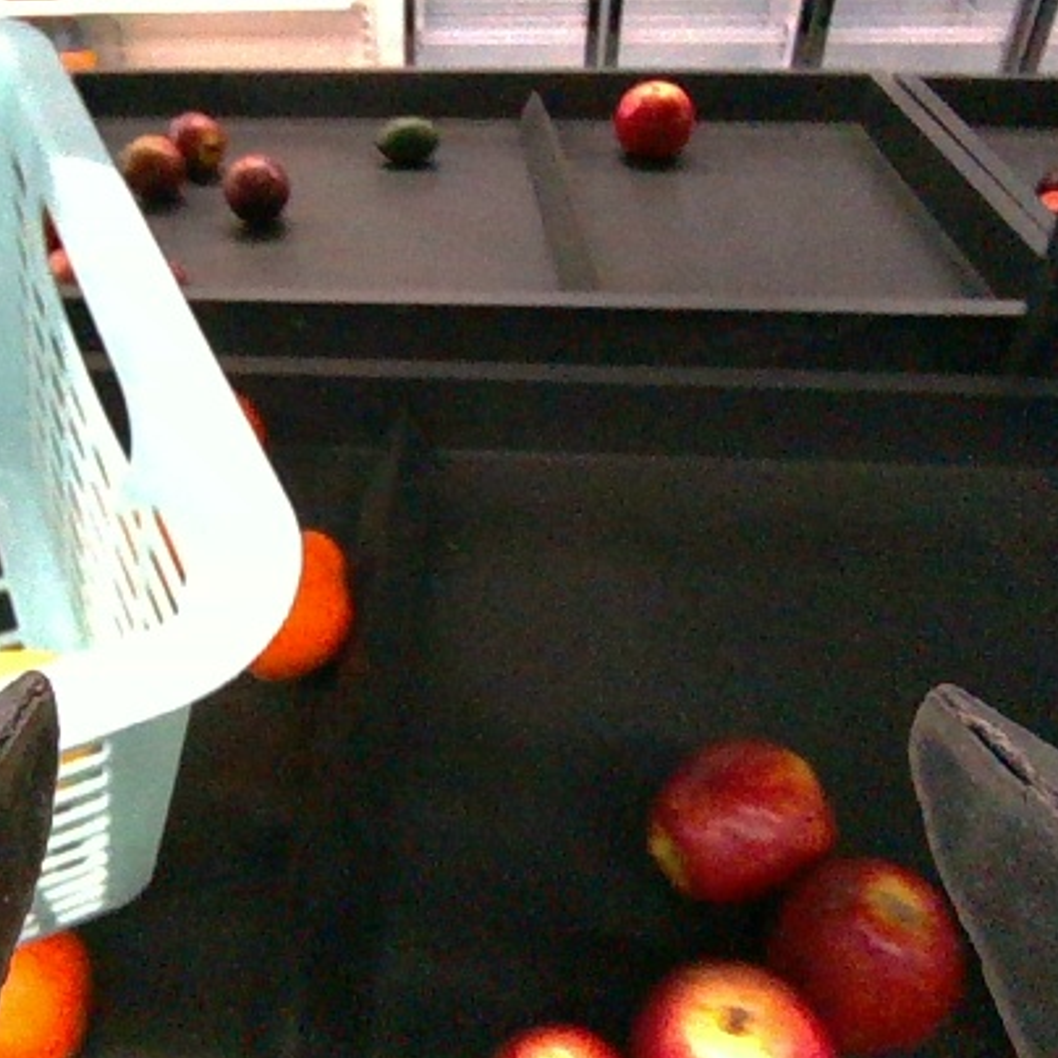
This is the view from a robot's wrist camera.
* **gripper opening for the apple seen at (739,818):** 0.09m
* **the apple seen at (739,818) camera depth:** 0.49m
